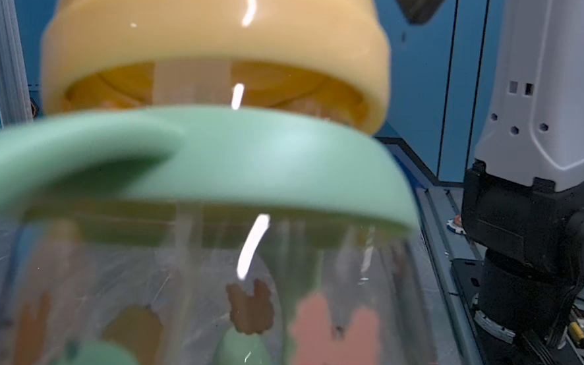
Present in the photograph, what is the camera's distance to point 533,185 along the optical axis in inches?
14.20

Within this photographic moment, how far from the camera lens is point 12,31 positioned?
0.703 m

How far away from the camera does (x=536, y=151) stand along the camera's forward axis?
1.154ft

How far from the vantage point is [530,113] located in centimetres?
34.5

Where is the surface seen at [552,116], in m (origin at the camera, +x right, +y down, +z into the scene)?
(0.172, -0.043, 0.339)

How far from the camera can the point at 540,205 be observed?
36.1cm

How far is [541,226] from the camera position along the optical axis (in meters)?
0.365

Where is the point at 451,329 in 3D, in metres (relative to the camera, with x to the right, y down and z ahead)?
(0.141, 0.126, 0.451)

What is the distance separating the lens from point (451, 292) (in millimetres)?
498

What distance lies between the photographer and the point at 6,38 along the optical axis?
0.700 meters

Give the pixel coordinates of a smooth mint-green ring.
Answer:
(273, 168)
